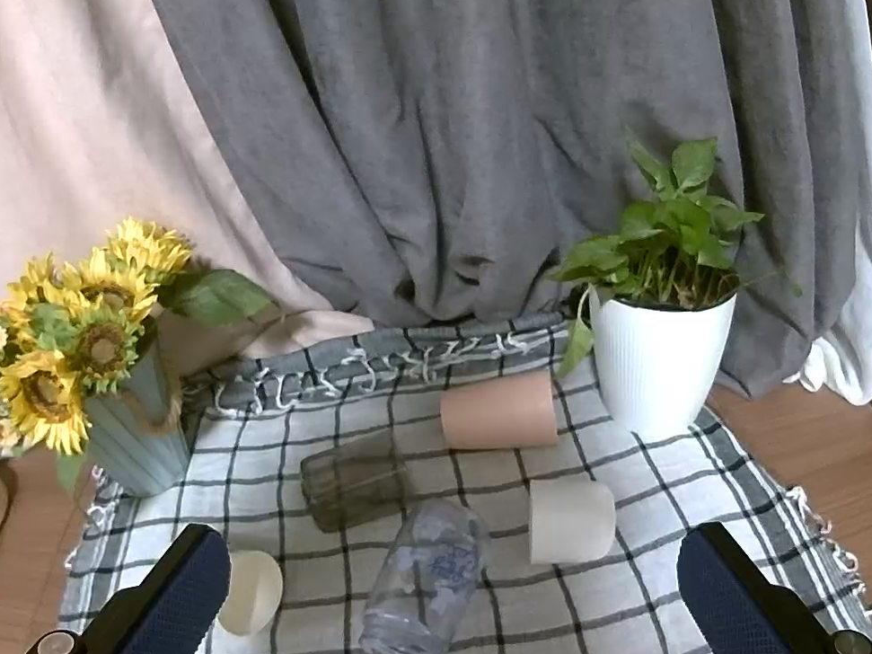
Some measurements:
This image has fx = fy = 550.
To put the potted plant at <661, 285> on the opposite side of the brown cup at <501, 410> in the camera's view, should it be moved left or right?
left
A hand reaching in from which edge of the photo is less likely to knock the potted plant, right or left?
left
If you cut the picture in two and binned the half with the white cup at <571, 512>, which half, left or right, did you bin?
right
